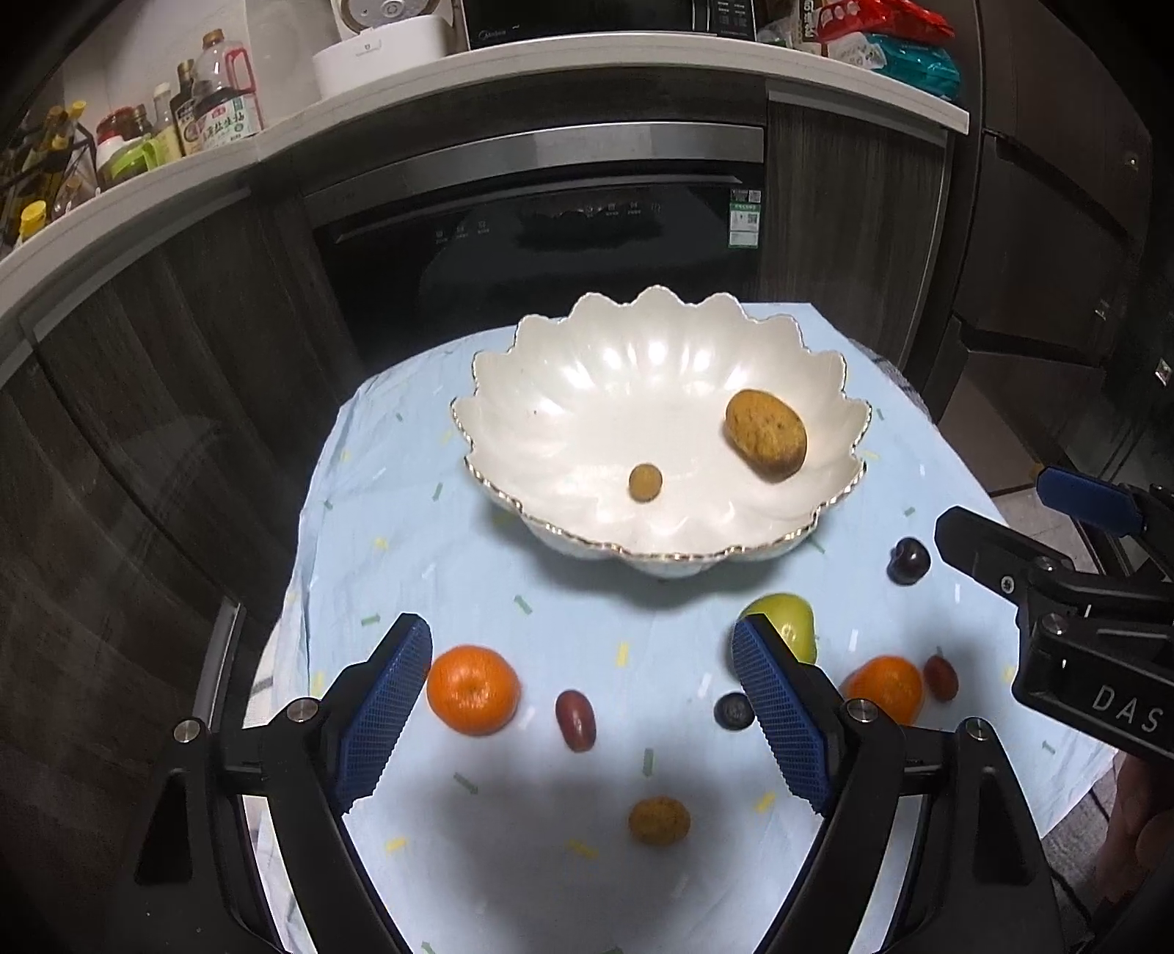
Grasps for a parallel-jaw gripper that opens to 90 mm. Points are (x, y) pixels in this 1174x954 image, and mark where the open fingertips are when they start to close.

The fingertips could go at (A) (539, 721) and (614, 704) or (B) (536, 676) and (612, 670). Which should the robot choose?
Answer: A

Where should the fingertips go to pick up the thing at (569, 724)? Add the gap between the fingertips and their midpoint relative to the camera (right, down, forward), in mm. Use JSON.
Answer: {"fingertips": [[538, 726], [618, 719]], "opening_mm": 41, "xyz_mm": [-2, 114, 210]}

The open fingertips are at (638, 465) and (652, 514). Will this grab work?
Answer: Yes

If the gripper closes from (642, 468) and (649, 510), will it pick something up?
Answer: Yes

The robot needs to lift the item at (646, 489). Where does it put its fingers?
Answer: [[619, 467], [679, 509]]

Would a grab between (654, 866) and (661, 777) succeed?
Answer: Yes

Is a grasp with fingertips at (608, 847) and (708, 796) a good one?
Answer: Yes

